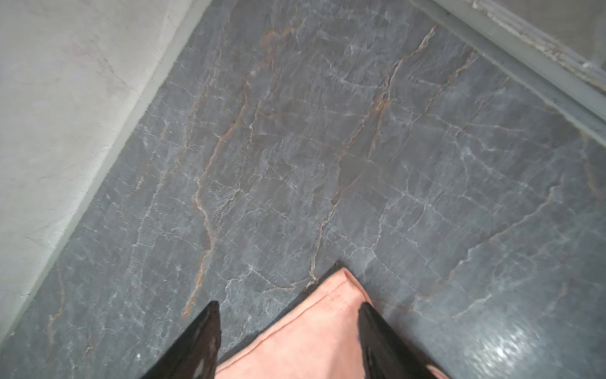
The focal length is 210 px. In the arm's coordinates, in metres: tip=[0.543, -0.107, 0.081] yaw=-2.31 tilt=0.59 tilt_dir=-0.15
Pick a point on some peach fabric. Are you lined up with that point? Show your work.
Peach fabric: pixel (310, 345)
Spot straight below the gripper: (318, 264)
Error right in the picture ~ -0.006 m
Error up in the picture ~ -0.057 m
Picture right, in the arm's axes = (cos(yaw), sin(yaw)) = (cos(-2.31), sin(-2.31)) = (-0.674, -0.739)
Picture up, in the arm's axes = (-sin(yaw), cos(yaw)) = (0.739, -0.674)
Move = error right * picture right + error up * picture up = -0.006 * (-0.674, -0.739) + (-0.057) * (0.739, -0.674) = (-0.038, 0.043) m
Target = tip + move = (0.543, -0.107) + (-0.038, 0.043) = (0.505, -0.064) m
Distance to move = sqrt((-0.038)**2 + 0.043**2) = 0.057 m
Lined up (within 0.02 m)? 0.057 >= 0.02, so no
